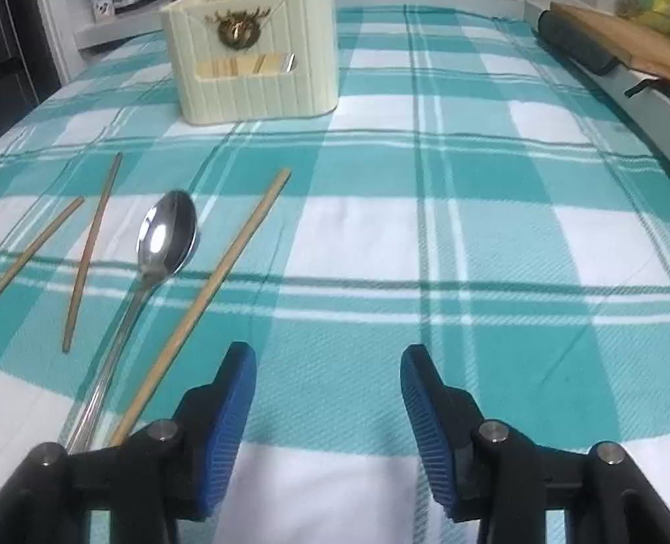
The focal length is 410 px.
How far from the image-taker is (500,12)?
0.623 meters

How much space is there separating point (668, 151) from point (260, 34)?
0.391 meters

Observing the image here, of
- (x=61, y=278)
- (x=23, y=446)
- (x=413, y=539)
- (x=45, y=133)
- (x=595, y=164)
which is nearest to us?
(x=413, y=539)

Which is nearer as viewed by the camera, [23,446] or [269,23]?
[23,446]

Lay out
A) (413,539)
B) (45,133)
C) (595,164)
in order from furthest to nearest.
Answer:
1. (45,133)
2. (595,164)
3. (413,539)

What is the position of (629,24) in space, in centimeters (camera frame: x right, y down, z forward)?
(49.7, -39.8, 44.5)

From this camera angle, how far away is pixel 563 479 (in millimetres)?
68

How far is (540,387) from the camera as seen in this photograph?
0.557 feet

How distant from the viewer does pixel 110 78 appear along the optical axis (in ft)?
1.762

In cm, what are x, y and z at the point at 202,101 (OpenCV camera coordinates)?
(-12.6, -16.2, 34.9)

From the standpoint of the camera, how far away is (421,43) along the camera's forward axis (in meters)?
0.522

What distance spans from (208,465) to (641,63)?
502 millimetres

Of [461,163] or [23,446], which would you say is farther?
[461,163]

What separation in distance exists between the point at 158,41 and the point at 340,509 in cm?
83.0

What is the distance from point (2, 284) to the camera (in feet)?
0.742

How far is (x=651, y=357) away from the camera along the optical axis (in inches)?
6.61

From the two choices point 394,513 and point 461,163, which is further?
point 461,163

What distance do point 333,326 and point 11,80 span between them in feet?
3.704

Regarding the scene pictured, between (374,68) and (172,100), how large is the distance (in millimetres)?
247

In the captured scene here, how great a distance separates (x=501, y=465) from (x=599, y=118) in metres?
0.438

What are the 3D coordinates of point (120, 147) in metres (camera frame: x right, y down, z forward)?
(-0.217, -0.124, 0.357)

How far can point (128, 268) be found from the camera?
0.237m

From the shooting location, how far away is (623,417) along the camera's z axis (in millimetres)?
150
